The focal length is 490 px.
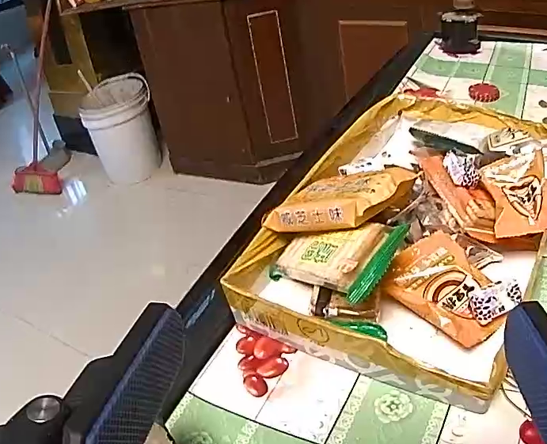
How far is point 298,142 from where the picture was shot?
70.22 inches

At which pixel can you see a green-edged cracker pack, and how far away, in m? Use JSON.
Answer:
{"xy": [339, 259], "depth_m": 0.297}

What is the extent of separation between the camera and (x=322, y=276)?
30.2 centimetres

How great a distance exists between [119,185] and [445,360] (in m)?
1.923

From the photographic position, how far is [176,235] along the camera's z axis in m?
1.691

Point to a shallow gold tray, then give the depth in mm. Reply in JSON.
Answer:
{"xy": [367, 356], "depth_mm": 275}

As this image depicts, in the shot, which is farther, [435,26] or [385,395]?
[435,26]

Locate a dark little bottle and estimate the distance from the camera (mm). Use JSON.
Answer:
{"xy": [460, 26], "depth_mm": 643}

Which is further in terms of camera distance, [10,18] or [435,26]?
[10,18]

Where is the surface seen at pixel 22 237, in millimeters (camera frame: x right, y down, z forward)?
(-1056, 86, 1856)

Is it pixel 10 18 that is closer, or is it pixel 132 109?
pixel 132 109

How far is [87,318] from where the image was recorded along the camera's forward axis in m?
1.446

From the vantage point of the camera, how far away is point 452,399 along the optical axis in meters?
0.254

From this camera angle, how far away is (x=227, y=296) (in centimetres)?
32.3

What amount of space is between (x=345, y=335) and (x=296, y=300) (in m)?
0.077

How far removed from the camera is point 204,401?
29.9 cm

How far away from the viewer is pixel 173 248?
5.372 feet

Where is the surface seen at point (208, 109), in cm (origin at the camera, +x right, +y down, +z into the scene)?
(-23.8, -39.7, 170.9)

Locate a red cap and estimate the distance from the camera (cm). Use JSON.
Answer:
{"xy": [484, 91], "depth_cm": 54.0}

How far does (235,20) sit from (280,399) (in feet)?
4.603

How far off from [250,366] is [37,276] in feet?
5.197
